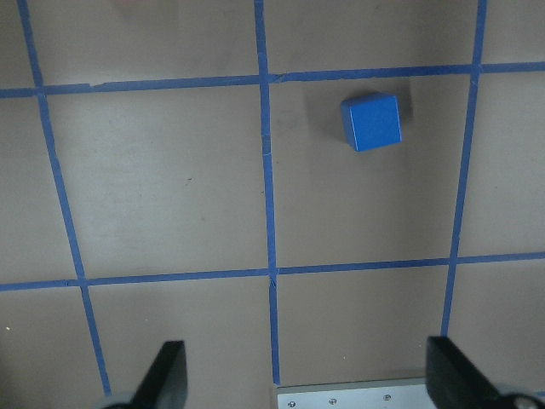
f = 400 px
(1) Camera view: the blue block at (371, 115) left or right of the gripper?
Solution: right
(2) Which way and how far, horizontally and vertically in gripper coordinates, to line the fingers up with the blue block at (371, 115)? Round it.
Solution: 9 centimeters to the right, 12 centimeters up
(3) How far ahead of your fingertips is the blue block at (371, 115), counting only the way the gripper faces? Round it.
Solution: around 26 centimeters
